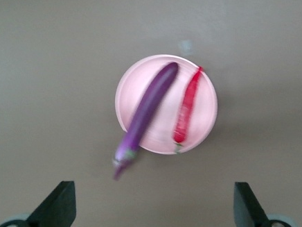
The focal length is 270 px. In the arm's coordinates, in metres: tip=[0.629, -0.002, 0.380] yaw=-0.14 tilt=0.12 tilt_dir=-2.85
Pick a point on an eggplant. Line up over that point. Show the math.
Eggplant: pixel (149, 107)
Going straight down, the gripper lands at: (186, 92)
Offset right in the picture ≈ -0.069 m
Offset up in the picture ≈ -0.025 m
Picture right, in the arm's axes = (cos(yaw), sin(yaw)) = (cos(-0.14), sin(-0.14)) = (0.990, -0.140)
Picture up, in the arm's axes = (-sin(yaw), cos(yaw)) = (0.140, 0.990)
Move = offset right × picture right + offset up × picture up = -0.069 × (0.990, -0.140) + (-0.025) × (0.140, 0.990) = (-0.072, -0.015) m
New position = tip + move = (0.629, -0.002) + (-0.072, -0.015) = (0.557, -0.017) m
Length of the move = √((-0.072)² + (-0.015)²) = 0.074 m
Lined up before moving (within 0.02 m)? 0.074 ≥ 0.02, so no
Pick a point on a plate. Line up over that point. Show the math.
Plate: pixel (209, 105)
Going straight down, the gripper lands at: (186, 92)
Offset right in the picture ≈ 0.043 m
Offset up in the picture ≈ -0.025 m
Picture right, in the arm's axes = (cos(yaw), sin(yaw)) = (cos(-0.14), sin(-0.14)) = (0.990, -0.140)
Picture up, in the arm's axes = (-sin(yaw), cos(yaw)) = (0.140, 0.990)
Move = offset right × picture right + offset up × picture up = 0.043 × (0.990, -0.140) + (-0.025) × (0.140, 0.990) = (0.039, -0.031) m
New position = tip + move = (0.629, -0.002) + (0.039, -0.031) = (0.668, -0.033) m
Length of the move = √(0.039² + (-0.031)²) = 0.050 m
Lined up before moving (within 0.02 m)? 0.050 ≥ 0.02, so no
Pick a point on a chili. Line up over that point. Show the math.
Chili: pixel (188, 108)
Going straight down, the gripper lands at: (186, 92)
Offset right in the picture ≈ 0.001 m
Offset up in the picture ≈ -0.030 m
Picture right, in the arm's axes = (cos(yaw), sin(yaw)) = (cos(-0.14), sin(-0.14)) = (0.990, -0.140)
Picture up, in the arm's axes = (-sin(yaw), cos(yaw)) = (0.140, 0.990)
Move = offset right × picture right + offset up × picture up = 0.001 × (0.990, -0.140) + (-0.030) × (0.140, 0.990) = (-0.003, -0.030) m
New position = tip + move = (0.629, -0.002) + (-0.003, -0.030) = (0.626, -0.032) m
Length of the move = √((-0.003)² + (-0.030)²) = 0.030 m
Lined up before moving (within 0.02 m)? 0.030 ≥ 0.02, so no
